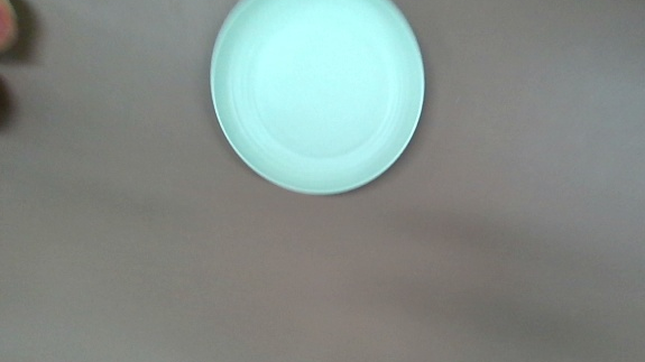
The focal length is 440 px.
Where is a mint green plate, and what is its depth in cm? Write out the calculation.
Location: (318, 67)
Opposite edges: (211, 81), (423, 81)
Size in the image = 423 - 211 = 212 px
Actual size ≈ 22.5 cm
Depth = focal length * actual size / size in the image = 440 * 22.5 / 212 = 46.7 cm
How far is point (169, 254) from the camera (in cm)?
53.2
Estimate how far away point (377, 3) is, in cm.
44.5
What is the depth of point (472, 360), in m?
0.569
